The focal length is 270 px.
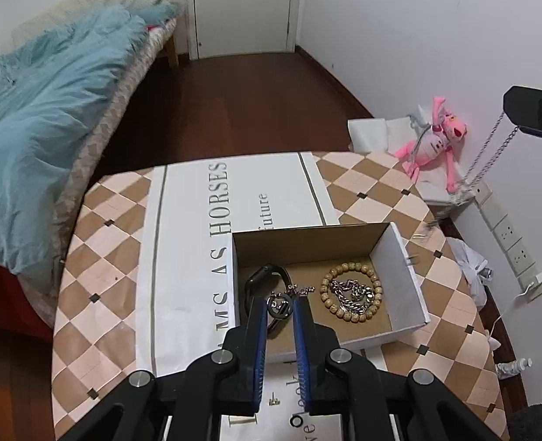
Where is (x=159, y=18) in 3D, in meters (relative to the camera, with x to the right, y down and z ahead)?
(-0.703, -1.277, 1.227)

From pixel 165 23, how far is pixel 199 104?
2.131 feet

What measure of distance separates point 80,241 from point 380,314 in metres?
0.420

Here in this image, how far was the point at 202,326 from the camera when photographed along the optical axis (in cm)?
26.9

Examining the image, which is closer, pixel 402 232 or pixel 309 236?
pixel 309 236

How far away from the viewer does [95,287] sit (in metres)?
0.284

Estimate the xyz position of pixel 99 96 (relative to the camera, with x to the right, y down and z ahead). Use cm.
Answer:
(-41.6, -30.6, 50.6)

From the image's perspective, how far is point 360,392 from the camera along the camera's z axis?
57 mm

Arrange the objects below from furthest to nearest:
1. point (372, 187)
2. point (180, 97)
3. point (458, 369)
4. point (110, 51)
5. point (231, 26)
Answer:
point (231, 26) > point (180, 97) > point (110, 51) > point (372, 187) > point (458, 369)

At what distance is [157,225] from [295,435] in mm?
310

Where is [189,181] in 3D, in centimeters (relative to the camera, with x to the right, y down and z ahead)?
(-12.6, -6.1, 40.2)

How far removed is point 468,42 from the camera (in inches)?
21.61

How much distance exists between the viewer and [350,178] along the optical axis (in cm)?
41.9

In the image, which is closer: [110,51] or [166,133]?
[110,51]

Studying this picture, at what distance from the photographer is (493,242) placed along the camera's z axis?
648mm

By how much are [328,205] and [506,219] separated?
669mm

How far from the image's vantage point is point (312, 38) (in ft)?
5.821

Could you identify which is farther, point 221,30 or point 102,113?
point 221,30

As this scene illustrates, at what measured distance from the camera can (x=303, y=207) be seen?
37.7 cm

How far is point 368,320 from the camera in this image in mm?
276

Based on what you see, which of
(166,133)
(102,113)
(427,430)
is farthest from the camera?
(166,133)

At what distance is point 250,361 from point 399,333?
189mm

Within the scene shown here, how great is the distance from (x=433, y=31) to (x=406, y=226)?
88.7cm
